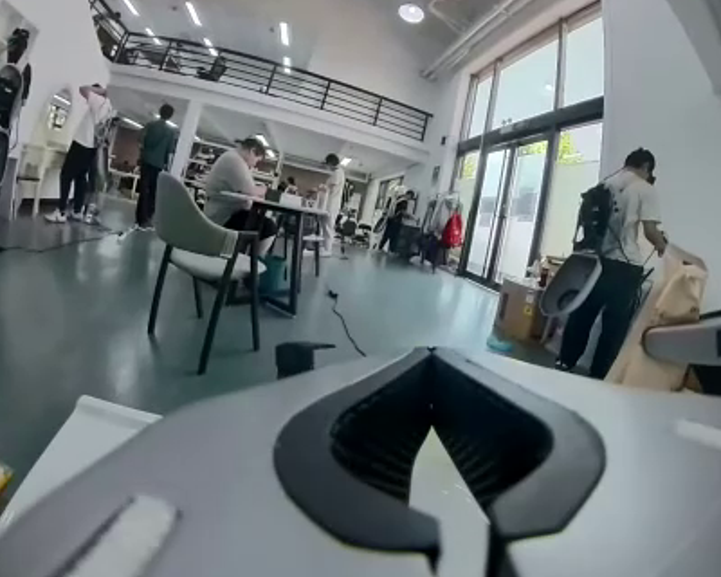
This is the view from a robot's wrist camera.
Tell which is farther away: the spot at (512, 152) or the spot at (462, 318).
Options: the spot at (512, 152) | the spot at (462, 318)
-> the spot at (512, 152)
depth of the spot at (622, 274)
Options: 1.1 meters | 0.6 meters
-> 1.1 meters
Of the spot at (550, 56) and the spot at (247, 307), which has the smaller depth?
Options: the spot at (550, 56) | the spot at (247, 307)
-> the spot at (247, 307)
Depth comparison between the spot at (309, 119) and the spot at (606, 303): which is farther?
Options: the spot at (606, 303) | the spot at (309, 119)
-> the spot at (309, 119)
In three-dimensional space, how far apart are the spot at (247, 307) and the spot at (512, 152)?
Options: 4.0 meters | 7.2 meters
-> 4.0 meters
